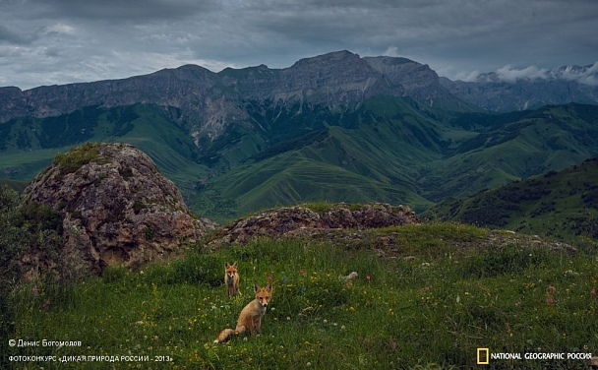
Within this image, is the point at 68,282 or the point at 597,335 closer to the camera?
the point at 597,335

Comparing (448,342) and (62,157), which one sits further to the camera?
(62,157)

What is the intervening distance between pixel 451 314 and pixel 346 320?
249cm

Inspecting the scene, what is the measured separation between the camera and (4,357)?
8.72 metres

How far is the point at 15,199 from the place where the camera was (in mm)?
13562

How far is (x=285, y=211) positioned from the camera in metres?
23.6

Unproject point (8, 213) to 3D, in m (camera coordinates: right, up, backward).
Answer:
(-8.92, -0.86, -12.59)

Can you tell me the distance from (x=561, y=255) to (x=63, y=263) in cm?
1605

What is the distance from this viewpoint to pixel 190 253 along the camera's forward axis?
1589 centimetres

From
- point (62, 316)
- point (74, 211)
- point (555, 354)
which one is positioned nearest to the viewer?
point (555, 354)

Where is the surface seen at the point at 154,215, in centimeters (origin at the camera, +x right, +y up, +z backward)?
(-783, -168, -2228)

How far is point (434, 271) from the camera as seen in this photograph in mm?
13328

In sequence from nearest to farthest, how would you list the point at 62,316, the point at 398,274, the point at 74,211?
the point at 62,316, the point at 398,274, the point at 74,211

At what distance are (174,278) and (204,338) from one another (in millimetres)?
4795

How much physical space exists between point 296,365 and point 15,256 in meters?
9.37

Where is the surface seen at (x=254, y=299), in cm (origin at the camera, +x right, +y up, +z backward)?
(-114, -292, -1046)

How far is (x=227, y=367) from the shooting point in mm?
8117

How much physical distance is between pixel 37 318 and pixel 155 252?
11.0 m

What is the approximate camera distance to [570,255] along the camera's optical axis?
14.6 meters

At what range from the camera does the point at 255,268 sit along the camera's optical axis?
14.4m

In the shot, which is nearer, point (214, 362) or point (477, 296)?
point (214, 362)

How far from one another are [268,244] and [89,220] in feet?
35.3

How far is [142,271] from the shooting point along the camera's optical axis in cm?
1461
